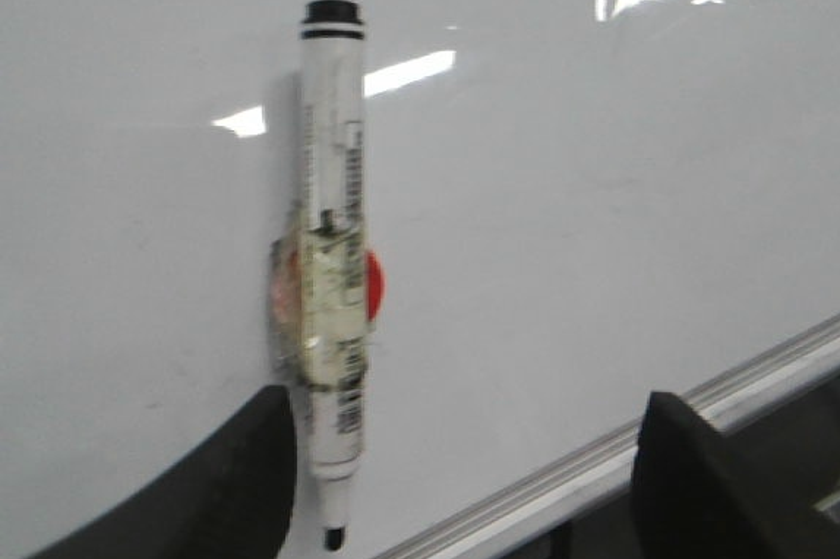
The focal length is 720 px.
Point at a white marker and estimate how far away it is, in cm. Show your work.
Position in the image: (332, 267)
Endpoints: (333, 0), (333, 549)
Size in the image = 549 - 0 = 549 px
Actual size ≈ 13.9 cm
Distance from the camera = focal length × actual size / size in the image = 720 × 13.9 / 549 = 18.2 cm
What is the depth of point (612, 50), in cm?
23.1
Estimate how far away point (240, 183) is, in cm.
19.5
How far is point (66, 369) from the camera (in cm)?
18.4
